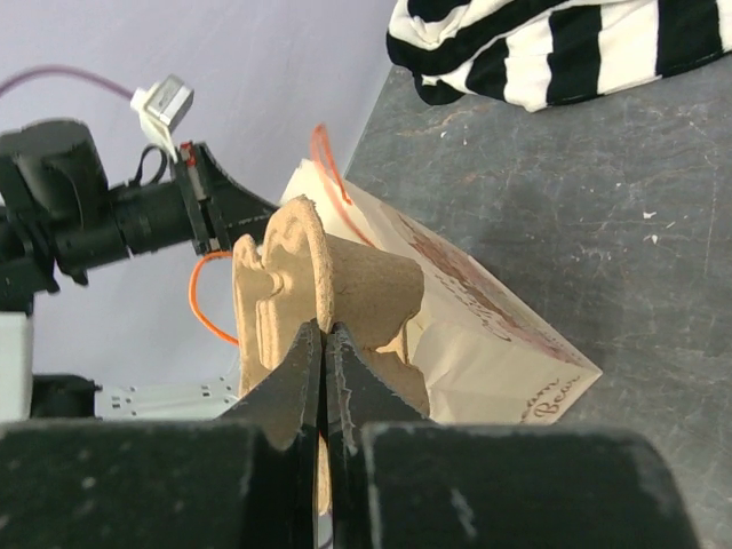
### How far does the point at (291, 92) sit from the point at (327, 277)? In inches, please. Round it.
About 30 in.

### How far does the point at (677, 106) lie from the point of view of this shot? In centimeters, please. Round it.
About 50 cm.

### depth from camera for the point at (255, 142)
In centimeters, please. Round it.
About 85 cm.

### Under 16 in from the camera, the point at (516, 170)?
No.

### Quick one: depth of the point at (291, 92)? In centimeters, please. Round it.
About 85 cm.

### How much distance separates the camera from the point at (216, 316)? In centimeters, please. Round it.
About 94 cm.

